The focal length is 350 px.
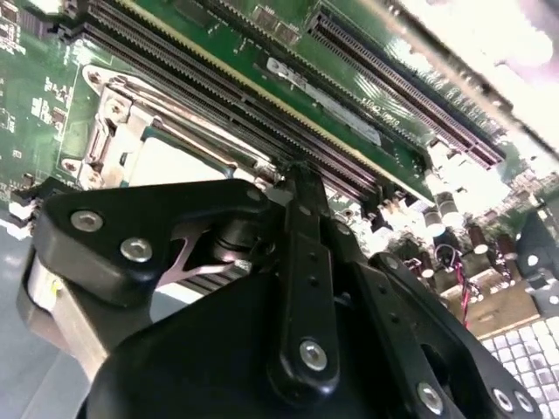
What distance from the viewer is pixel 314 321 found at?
7.2 centimetres

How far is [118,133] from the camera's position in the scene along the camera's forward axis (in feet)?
0.484

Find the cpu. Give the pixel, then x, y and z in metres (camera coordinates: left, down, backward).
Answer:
[167,161], at (0.049, -0.020, -0.153)

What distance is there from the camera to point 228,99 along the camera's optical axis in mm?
134

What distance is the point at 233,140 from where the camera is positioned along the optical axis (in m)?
0.149

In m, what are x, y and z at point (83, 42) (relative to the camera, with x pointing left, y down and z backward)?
(0.074, -0.062, -0.129)

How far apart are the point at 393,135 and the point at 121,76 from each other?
0.109 metres

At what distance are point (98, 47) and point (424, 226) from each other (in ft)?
0.540

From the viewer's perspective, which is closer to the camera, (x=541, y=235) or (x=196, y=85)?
(x=196, y=85)

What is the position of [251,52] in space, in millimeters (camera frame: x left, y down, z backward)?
(8, -49, -109)

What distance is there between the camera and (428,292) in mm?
111

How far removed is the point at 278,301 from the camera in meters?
0.079

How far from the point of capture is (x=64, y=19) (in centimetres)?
11.2

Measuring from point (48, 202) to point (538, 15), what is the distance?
9.4 centimetres

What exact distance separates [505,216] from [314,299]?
133 mm

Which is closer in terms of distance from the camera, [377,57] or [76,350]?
[76,350]

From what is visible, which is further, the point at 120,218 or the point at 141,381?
the point at 120,218

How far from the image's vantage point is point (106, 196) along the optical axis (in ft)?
0.276
